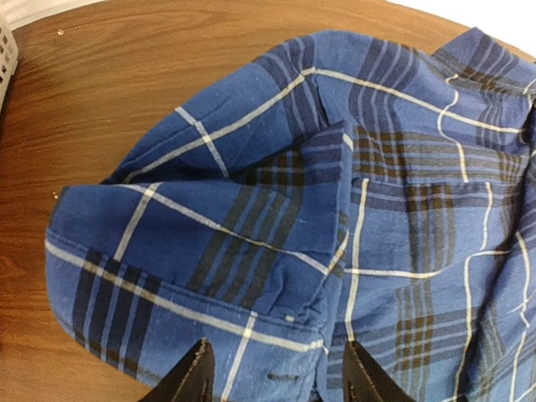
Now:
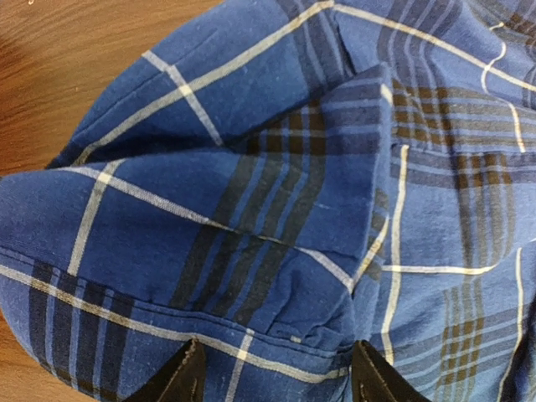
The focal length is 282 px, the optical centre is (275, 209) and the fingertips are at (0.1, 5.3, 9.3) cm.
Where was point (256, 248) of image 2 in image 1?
[254, 251]
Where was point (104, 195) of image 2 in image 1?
[148, 204]
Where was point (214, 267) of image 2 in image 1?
[223, 262]
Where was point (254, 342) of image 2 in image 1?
[257, 322]
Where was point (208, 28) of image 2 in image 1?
[224, 96]
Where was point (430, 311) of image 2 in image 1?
[385, 306]
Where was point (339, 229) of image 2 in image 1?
[315, 236]
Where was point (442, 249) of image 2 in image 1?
[392, 257]
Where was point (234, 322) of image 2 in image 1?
[240, 306]
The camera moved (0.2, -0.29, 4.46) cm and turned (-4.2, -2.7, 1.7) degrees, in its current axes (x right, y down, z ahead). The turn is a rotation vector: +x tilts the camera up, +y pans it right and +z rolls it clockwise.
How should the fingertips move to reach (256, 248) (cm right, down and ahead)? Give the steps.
Match in image 1: (254, 251)
Lens distortion: too large to triangulate
Depth ≈ 9.1 cm
Right of the camera = (x - centre x) × depth / focal length = (256 - 275) × 9.1 / 282 = -0.6 cm
Down from the camera = (y - centre y) × depth / focal length = (248 - 209) × 9.1 / 282 = 1.3 cm
Offset = (right, down, depth) - fingertips = (-0.6, 1.3, 9.1) - (0.1, 5.3, 9.3) = (-0.7, -4.0, -0.2) cm
Is that point where the fingertips would close? no
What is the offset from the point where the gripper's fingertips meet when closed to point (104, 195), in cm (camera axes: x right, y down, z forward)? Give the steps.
Match in image 1: (148, 204)
Lens distortion: too large to triangulate
Depth ≈ 7.5 cm
Right of the camera ≈ -5.2 cm
Down from the camera ≈ -0.4 cm
Offset = (right, down, depth) - fingertips = (-5.2, -0.4, 7.5) - (0.1, 5.3, 9.3) = (-5.3, -5.7, -1.8) cm
Is that point where the fingertips would close? no
